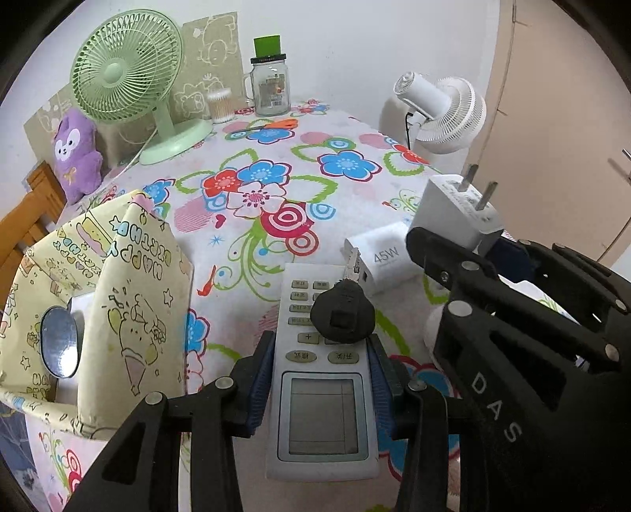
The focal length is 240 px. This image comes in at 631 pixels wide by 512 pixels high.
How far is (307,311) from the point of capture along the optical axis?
11.9 centimetres

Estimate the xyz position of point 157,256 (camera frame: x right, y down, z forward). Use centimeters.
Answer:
(-10.9, -1.3, 13.9)

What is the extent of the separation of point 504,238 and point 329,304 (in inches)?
3.72

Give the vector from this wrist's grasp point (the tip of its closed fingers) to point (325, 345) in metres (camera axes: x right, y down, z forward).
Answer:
(0.004, -0.003, -0.024)

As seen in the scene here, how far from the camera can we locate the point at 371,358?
10.0cm

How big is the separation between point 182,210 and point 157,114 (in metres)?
0.279

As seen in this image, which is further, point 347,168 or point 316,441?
point 347,168

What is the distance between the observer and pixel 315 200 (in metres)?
0.250

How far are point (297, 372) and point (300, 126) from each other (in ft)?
1.369

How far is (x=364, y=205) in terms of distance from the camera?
24.5 centimetres

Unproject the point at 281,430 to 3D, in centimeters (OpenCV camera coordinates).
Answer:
(-1.4, 6.0, 8.0)

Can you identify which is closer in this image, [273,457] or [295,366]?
[273,457]

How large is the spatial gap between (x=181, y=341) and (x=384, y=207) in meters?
0.228

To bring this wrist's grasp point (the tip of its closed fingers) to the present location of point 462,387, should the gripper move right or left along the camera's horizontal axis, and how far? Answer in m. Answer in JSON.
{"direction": "right", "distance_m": 0.036}

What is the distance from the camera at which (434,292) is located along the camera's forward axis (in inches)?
7.35

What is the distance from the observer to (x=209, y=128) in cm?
39.6

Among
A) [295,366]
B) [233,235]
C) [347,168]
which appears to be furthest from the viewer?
[347,168]

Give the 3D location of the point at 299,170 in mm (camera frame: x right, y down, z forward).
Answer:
(-23, -133, 287)

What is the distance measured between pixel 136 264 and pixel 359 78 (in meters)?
0.749

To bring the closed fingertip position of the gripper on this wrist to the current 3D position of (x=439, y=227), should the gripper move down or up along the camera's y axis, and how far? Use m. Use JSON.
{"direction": "up", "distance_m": 0.057}

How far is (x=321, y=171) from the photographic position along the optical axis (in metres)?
0.284

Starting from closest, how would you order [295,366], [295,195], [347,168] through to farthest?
[295,366] → [295,195] → [347,168]

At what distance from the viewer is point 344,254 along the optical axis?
0.208m

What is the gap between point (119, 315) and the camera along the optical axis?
89 millimetres

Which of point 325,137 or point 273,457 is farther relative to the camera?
point 325,137

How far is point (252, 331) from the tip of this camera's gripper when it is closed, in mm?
63

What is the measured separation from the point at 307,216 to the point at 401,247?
101 mm
